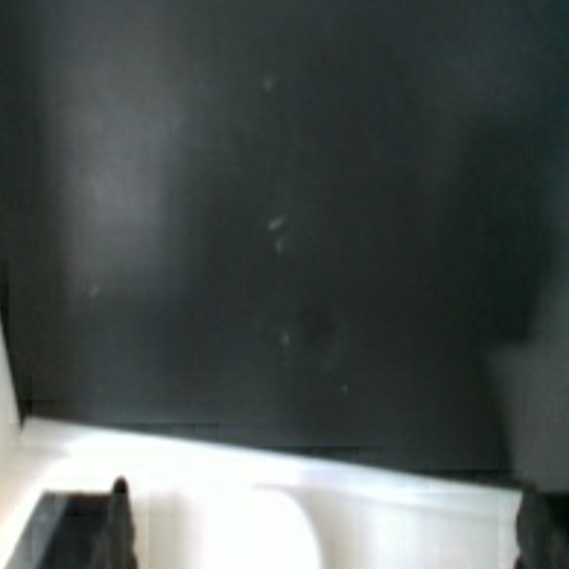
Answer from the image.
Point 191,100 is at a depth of 3.1 in.
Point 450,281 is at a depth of 3.5 in.
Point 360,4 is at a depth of 2.9 in.
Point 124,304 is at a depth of 3.8 in.
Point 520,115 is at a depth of 3.1 in.
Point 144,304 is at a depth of 3.7 in.
